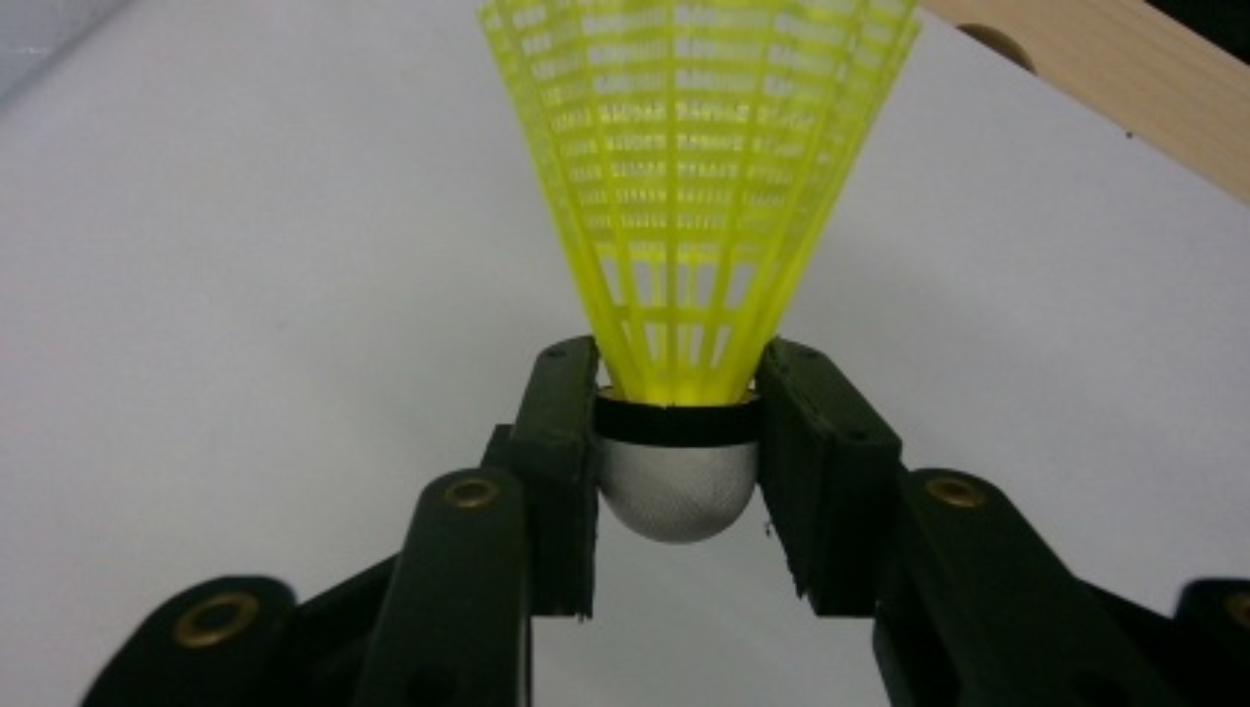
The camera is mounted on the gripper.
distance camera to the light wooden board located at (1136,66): 0.28 m
